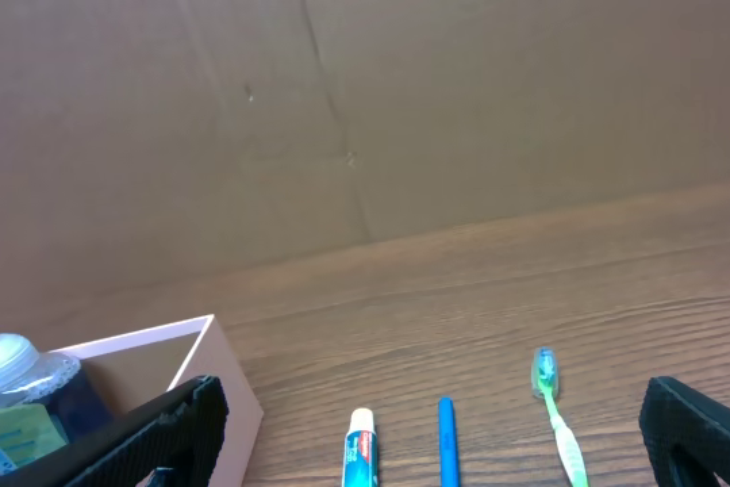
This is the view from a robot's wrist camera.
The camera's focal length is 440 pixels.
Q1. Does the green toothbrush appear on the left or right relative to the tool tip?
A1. Right for the green toothbrush.

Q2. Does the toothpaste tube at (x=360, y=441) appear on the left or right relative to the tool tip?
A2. Left for the toothpaste tube at (x=360, y=441).

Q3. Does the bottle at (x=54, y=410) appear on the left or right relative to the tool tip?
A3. Left for the bottle at (x=54, y=410).

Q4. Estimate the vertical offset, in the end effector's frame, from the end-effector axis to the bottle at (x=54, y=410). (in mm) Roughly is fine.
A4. It's 157 mm down.

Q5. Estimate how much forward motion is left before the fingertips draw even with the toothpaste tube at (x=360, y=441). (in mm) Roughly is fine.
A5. Around 142 mm to go.

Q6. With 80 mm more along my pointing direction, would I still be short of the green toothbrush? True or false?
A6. true

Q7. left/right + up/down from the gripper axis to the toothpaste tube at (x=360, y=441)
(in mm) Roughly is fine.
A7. You'd move 46 mm left and 176 mm down.

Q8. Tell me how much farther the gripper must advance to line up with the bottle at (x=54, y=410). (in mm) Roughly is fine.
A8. Approx. 148 mm.

